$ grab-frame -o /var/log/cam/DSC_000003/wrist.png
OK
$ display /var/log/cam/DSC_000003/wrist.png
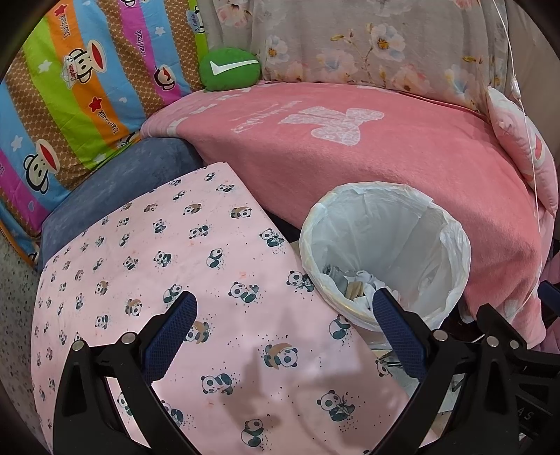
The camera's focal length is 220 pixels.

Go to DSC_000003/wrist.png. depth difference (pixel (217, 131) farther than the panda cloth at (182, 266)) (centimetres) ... 26.0
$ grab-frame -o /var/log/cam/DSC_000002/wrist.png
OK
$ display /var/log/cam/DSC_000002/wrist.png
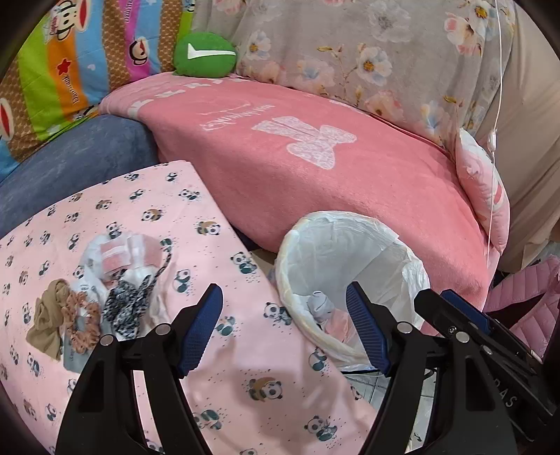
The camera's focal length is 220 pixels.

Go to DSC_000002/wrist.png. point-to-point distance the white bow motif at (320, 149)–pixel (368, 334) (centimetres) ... 42.9
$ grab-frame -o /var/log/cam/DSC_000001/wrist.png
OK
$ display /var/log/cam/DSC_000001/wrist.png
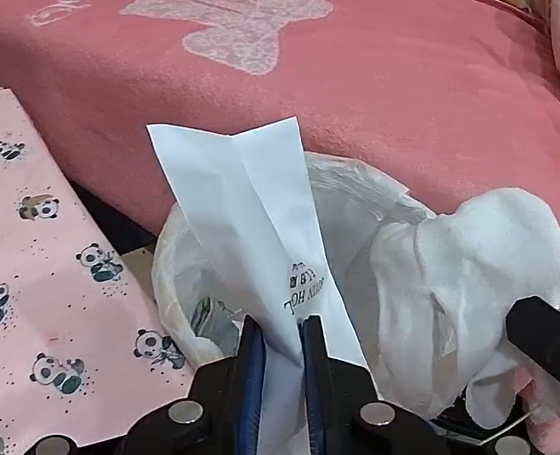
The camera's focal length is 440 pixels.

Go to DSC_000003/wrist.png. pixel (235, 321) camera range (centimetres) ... 22.0
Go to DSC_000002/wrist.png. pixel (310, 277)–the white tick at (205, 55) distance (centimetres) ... 113.4
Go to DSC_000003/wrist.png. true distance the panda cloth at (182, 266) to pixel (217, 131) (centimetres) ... 42.0
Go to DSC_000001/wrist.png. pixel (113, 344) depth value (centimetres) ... 25.8
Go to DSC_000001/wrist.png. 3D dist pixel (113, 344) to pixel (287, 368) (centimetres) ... 18.1
